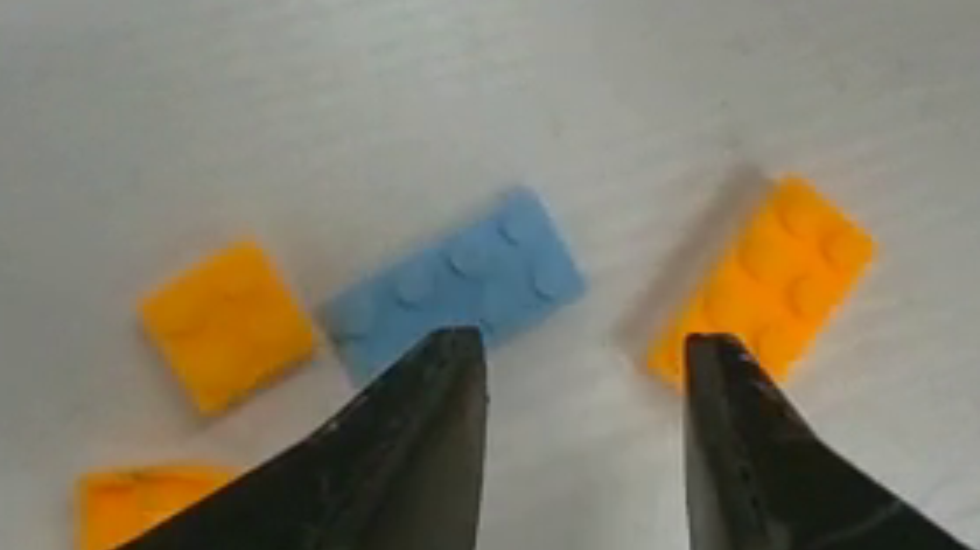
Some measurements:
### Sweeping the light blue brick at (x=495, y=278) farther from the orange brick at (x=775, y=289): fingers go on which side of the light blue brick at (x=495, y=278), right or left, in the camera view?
right

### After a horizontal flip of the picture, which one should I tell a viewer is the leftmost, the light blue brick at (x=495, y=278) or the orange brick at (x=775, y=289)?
the orange brick

